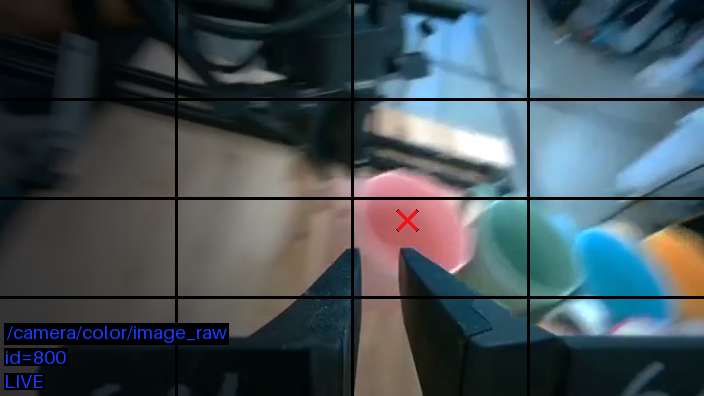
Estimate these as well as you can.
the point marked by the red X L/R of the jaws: right
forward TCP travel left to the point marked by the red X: 6.5 inches
